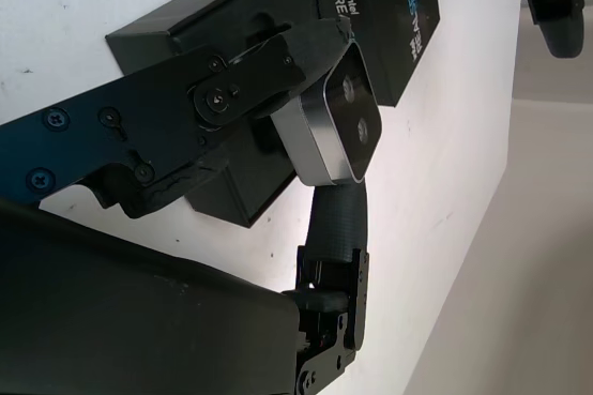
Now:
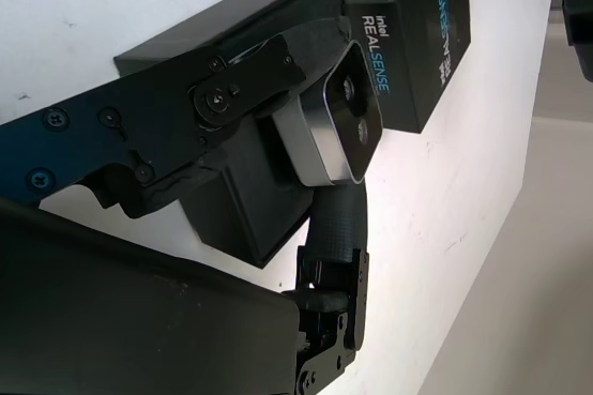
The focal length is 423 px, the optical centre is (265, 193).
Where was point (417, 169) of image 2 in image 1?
[399, 147]
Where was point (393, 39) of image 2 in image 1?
[363, 16]
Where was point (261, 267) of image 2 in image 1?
[249, 226]
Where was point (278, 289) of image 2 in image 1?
[269, 260]
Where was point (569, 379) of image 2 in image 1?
[558, 348]
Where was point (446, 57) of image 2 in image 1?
[416, 33]
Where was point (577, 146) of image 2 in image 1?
[557, 125]
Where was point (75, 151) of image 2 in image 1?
on the gripper
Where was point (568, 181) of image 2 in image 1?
[550, 159]
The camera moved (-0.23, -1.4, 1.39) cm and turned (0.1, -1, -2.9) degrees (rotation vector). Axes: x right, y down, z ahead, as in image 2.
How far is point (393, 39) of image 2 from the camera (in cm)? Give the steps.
Match in image 1: (363, 16)
Lens distortion: small
With the camera's turn undone = (363, 16) rotated by (-0.1, 1, 2.9) degrees = (380, 21)
Disparity in y = 21 − 39 = -18 px
Pixels from centre = 21 − 193 = -172 px
Depth = (focal length × move down − pixels from centre × move ahead) / disparity = (423 × (-1.4) − (-172) × 1.39) / (-18) = (-592.2 − (-239.08)) / (-18) = -353.12 / (-18) = 19.6 cm
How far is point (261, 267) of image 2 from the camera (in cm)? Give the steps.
Match in image 1: (249, 226)
Lens distortion: small
With the camera's turn undone = (249, 226) rotated by (-0.1, 1, 2.9) degrees = (255, 226)
Disparity in y = 226 − 267 = -41 px
Pixels from centre = 226 − 193 = 33 px
Depth = (focal length × move down − pixels from centre × move ahead) / disparity = (423 × (-1.4) − 33 × 1.39) / (-41) = (-592.2 − 45.87) / (-41) = -638.07 / (-41) = 15.6 cm
